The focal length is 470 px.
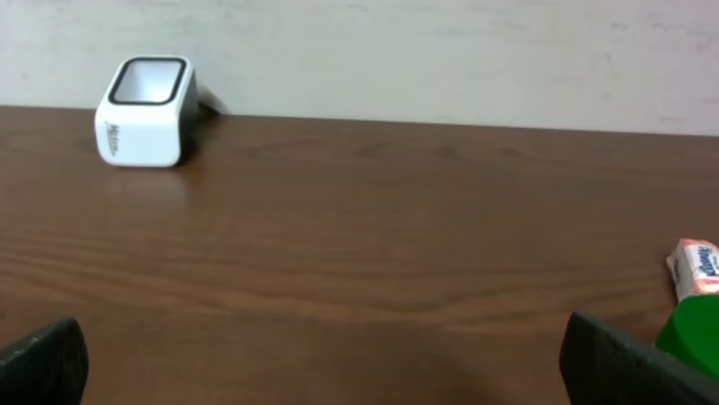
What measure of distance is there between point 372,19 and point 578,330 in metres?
0.51

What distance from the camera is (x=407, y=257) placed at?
385mm

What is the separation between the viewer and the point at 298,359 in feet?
0.97

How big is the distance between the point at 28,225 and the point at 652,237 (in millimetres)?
544

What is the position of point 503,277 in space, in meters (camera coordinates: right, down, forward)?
(0.109, 0.057, 0.372)

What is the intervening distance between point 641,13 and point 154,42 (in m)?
0.57

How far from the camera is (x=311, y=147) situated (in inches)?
21.40

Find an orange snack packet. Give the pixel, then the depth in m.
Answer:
[715,272], 0.344 m

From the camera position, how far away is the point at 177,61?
0.51m

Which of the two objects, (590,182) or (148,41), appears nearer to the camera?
(590,182)

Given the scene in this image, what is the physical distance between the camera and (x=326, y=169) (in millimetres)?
501

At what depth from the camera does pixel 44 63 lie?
0.57 meters

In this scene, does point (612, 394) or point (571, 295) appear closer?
point (612, 394)

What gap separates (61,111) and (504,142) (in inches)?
22.79

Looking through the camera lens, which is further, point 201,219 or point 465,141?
point 465,141

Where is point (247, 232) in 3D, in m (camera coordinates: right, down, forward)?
(-0.097, 0.026, 0.401)

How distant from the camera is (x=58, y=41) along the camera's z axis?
1.831ft

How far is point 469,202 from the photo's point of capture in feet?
1.51
